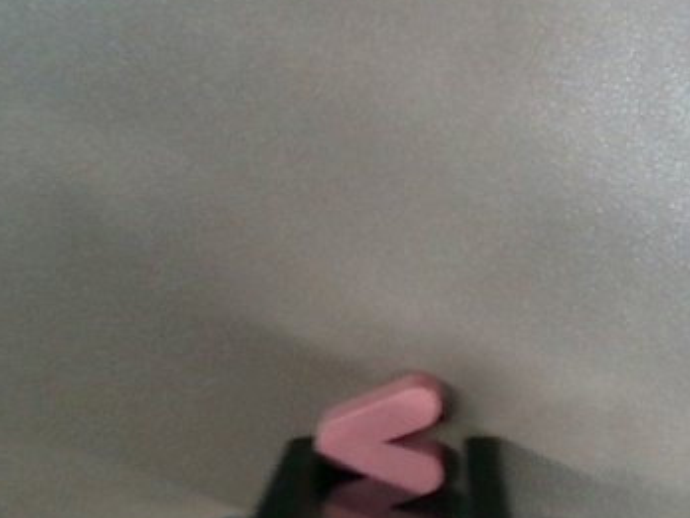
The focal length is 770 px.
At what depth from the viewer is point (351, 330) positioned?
0.154 m

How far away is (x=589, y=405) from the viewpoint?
15.2 cm

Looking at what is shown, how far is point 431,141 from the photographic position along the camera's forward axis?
0.143 m

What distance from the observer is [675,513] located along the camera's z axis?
0.154 metres

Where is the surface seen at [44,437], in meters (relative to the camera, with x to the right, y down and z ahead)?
(-0.061, 0.036, 0.169)

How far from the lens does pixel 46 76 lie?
0.151 meters

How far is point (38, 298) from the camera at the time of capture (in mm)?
162

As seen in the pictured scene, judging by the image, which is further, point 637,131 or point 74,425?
point 74,425

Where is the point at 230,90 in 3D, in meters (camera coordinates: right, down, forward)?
(-0.021, -0.032, 0.146)

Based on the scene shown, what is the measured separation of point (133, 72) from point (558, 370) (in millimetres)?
100

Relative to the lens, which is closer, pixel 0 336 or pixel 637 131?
pixel 637 131

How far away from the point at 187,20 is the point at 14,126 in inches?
1.56

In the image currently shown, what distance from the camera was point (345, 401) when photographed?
6.21 inches

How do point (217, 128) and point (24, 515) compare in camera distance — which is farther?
point (24, 515)

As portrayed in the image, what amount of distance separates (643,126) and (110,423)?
122 mm

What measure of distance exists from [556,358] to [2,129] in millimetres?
116

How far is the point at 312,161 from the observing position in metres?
0.147

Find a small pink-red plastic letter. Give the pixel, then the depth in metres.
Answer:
(383,433), 0.147 metres
